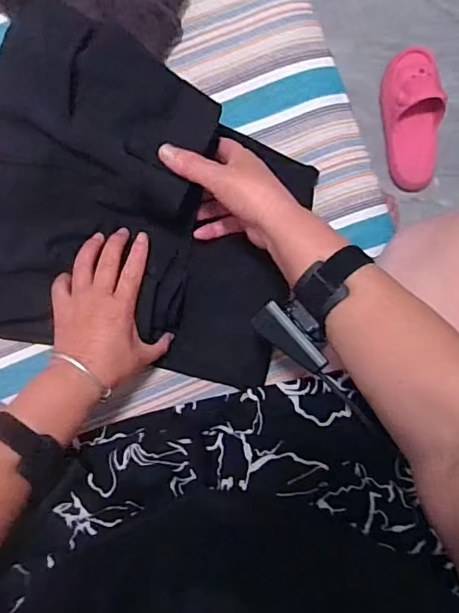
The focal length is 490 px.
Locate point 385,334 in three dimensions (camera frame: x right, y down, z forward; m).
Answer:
(0.106, 0.020, 0.336)

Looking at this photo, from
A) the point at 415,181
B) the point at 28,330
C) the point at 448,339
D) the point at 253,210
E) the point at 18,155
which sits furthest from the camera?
the point at 415,181

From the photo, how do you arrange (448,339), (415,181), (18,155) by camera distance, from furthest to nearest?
(415,181), (18,155), (448,339)

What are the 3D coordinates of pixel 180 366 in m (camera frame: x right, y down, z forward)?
(-0.052, 0.064, 0.515)

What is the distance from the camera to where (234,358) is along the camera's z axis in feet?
1.660

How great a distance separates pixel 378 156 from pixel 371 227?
1.984ft

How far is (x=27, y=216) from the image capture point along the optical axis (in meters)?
0.460

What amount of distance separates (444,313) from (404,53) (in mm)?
823

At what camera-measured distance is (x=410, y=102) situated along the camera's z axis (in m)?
0.991

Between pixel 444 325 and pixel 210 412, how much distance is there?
22.7 centimetres

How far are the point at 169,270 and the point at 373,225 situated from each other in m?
0.225

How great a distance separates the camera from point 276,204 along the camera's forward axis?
1.289 ft

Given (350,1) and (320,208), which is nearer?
(320,208)

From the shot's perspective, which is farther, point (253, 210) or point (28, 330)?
point (28, 330)

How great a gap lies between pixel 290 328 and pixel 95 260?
204 millimetres

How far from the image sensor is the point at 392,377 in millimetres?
332

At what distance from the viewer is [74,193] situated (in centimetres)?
46.8

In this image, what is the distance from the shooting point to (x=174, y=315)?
49.0 cm

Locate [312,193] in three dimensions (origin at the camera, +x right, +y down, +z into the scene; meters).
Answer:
(0.086, -0.116, 0.517)

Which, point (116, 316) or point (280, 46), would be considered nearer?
point (116, 316)

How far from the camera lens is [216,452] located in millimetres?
413

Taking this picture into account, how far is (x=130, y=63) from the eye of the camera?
41.5 cm

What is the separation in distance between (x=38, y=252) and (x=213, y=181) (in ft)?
0.606
